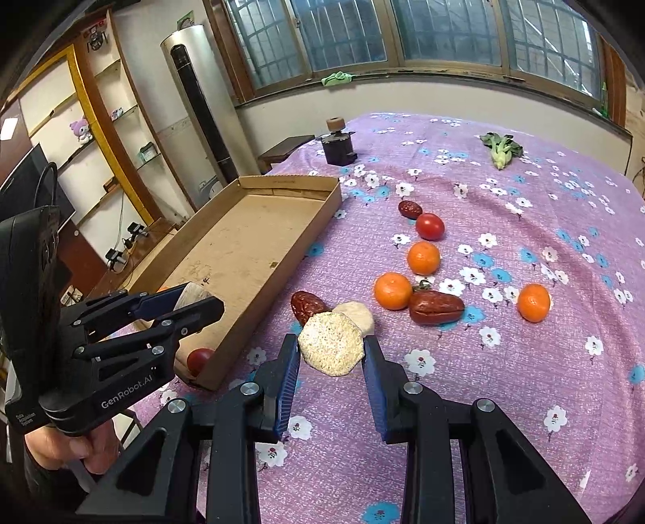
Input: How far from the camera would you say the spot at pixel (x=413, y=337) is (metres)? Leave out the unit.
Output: 0.19
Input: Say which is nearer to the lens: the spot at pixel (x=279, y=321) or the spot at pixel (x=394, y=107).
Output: spot at pixel (x=279, y=321)
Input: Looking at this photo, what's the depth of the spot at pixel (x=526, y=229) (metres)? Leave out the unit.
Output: 0.22
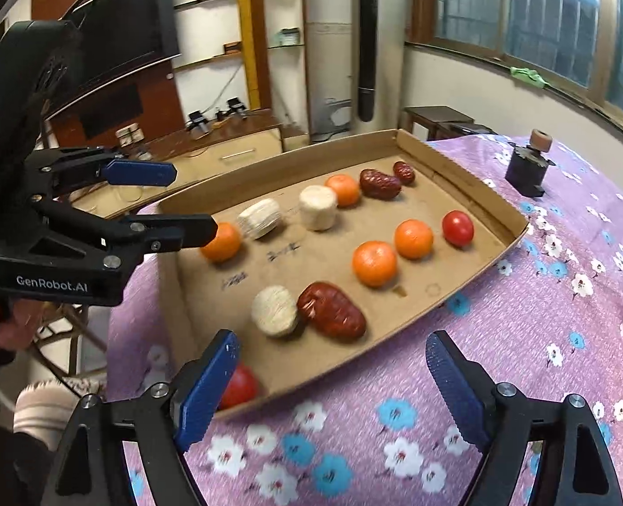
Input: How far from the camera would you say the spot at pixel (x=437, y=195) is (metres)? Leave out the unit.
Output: 0.28
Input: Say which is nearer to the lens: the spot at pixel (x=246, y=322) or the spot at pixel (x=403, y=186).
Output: spot at pixel (x=246, y=322)
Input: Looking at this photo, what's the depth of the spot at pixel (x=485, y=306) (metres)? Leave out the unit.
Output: 0.19
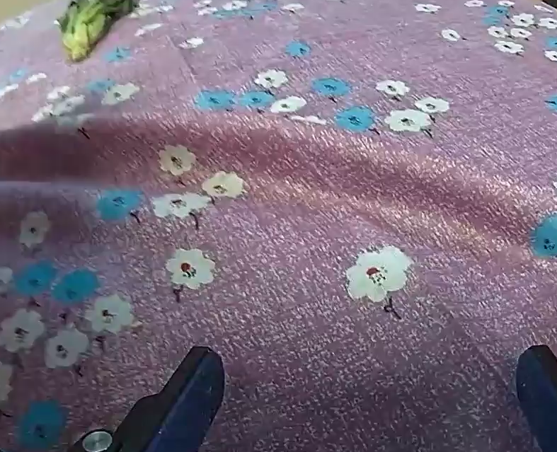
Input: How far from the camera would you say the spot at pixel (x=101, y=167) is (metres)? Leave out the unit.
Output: 0.25
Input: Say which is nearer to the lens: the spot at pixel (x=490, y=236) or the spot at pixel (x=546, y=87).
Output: spot at pixel (x=490, y=236)
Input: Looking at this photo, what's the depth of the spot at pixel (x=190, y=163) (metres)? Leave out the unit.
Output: 0.23
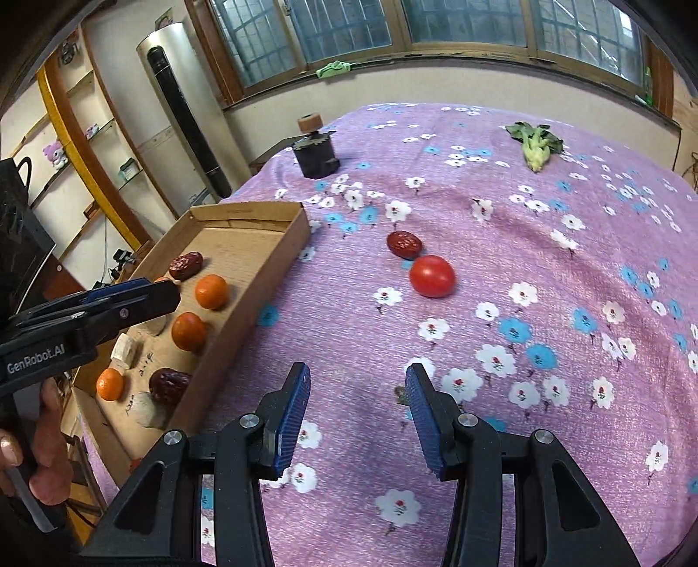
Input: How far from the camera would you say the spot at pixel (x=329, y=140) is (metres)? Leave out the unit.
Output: 0.32
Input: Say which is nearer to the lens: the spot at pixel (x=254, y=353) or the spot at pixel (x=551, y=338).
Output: spot at pixel (x=551, y=338)
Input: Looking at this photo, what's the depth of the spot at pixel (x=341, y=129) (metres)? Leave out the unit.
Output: 0.48
